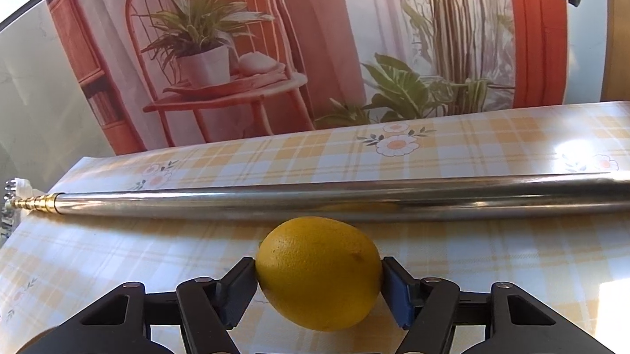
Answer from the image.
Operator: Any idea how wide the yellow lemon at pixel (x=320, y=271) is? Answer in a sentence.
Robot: I'd estimate 51 mm.
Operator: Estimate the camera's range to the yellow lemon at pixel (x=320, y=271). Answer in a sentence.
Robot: Its depth is about 119 mm.
